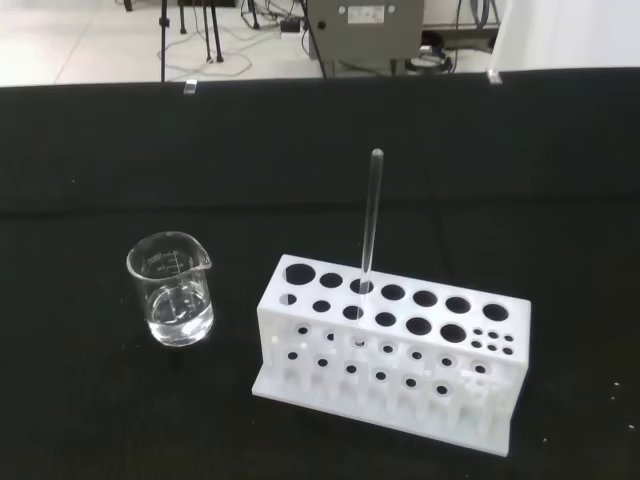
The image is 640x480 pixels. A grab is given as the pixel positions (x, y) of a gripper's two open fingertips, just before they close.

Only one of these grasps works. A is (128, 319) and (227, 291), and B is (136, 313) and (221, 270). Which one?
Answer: B

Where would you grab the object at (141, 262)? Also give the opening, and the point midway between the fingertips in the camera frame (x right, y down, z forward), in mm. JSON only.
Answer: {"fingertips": [[123, 288], [218, 264]], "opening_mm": 90, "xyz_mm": [-144, 34, 584]}

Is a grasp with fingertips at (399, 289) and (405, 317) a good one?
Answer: No

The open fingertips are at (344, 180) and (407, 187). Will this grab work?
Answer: Yes

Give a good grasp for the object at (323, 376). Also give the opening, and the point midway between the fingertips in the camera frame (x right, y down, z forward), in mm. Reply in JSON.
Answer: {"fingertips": [[388, 172], [392, 202]], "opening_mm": 35, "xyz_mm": [50, -40, 447]}

